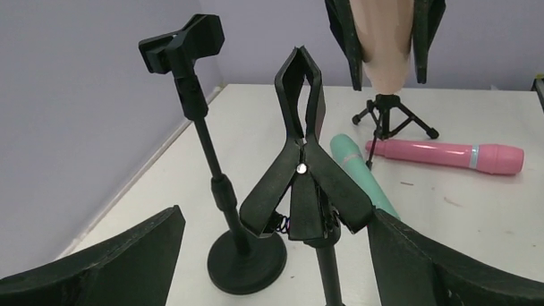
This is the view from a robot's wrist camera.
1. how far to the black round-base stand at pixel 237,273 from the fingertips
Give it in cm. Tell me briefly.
Approximately 32.9 centimeters.
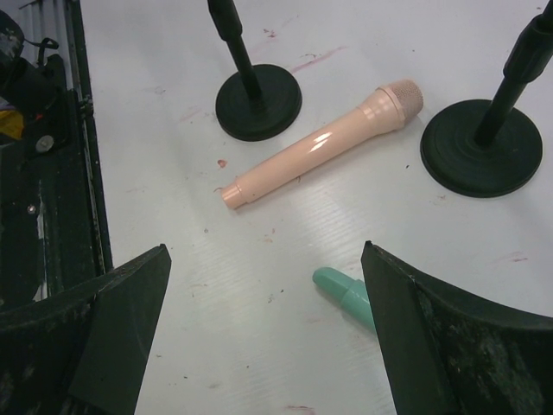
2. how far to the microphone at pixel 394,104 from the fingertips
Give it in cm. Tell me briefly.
Approximately 26.0 centimeters.
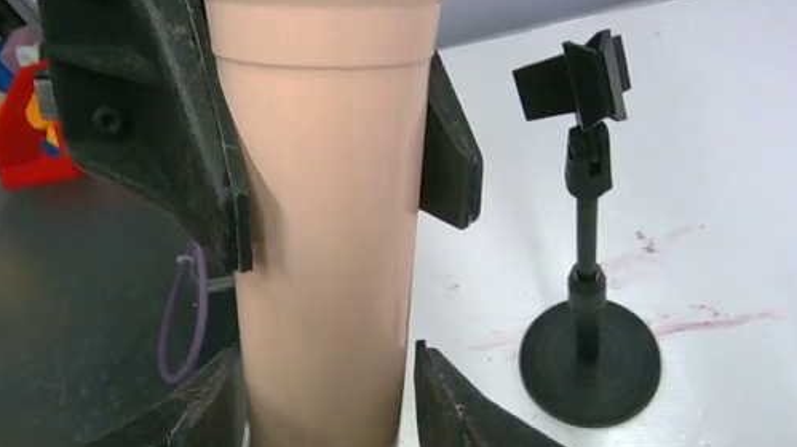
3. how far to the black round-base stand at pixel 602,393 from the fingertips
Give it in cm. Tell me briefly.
Approximately 39.6 centimeters.
